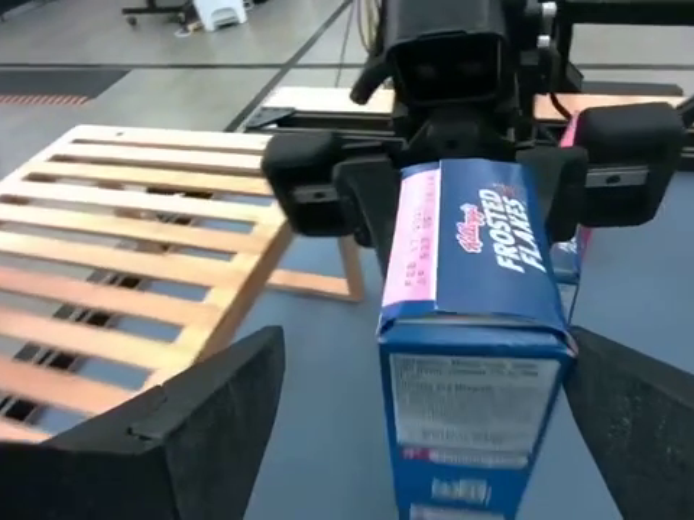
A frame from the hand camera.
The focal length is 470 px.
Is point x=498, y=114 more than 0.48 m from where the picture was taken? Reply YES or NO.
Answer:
NO.
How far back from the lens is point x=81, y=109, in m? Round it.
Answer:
Around 3.02 m.
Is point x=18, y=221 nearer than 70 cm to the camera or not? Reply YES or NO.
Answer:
YES.
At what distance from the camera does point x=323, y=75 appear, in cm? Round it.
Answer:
Around 279 cm.
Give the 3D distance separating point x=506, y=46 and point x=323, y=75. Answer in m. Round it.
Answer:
Around 2.81 m.
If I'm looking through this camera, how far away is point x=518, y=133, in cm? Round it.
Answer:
Around 21 cm.
